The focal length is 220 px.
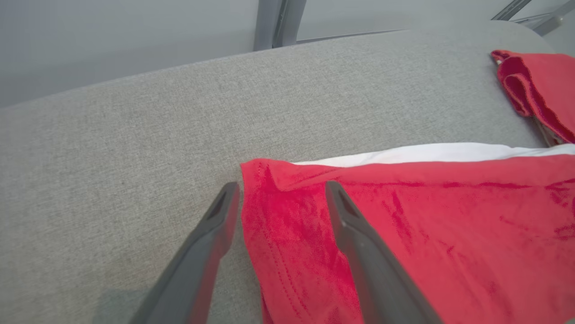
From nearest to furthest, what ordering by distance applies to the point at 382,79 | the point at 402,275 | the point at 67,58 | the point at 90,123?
the point at 402,275 → the point at 90,123 → the point at 382,79 → the point at 67,58

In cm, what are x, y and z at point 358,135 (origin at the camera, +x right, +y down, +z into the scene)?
(6.6, -2.0, 20.5)

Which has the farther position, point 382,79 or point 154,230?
point 382,79

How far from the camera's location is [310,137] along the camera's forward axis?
0.638 ft

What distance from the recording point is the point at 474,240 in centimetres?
15.5

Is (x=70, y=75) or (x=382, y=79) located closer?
(x=382, y=79)

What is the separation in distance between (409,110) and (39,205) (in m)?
0.316

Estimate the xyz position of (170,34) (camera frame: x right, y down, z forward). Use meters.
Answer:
(-0.210, -0.221, 0.392)

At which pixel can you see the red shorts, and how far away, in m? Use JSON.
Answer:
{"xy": [427, 234], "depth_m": 0.152}

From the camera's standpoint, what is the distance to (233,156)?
6.87 inches

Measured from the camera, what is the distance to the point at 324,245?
136 mm

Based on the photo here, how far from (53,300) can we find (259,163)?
0.485 ft

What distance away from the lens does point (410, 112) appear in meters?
0.231

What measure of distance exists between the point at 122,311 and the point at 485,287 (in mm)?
229

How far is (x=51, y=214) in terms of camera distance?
138 mm

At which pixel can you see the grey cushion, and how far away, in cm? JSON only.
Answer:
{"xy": [134, 134], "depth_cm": 16.8}

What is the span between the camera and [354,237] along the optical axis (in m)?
0.075

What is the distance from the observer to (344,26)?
0.587 m

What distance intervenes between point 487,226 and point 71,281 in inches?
11.33
